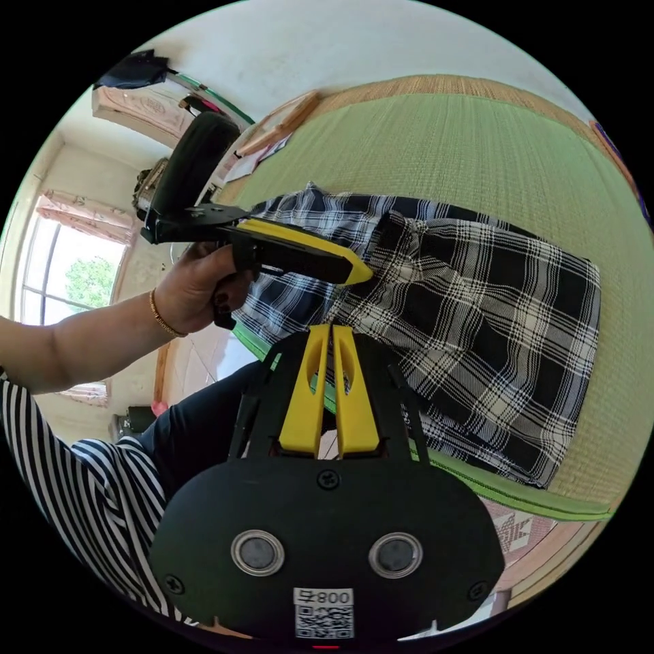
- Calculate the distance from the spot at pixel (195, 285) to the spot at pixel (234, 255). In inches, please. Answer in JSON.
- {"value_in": 1.7}
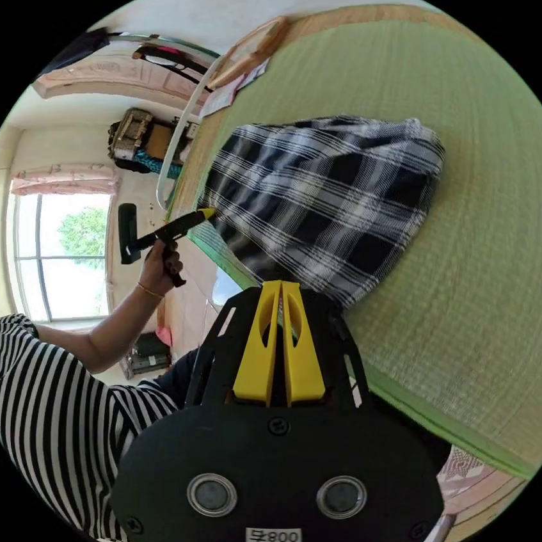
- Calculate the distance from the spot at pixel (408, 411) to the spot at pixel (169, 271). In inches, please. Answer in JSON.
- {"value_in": 17.2}
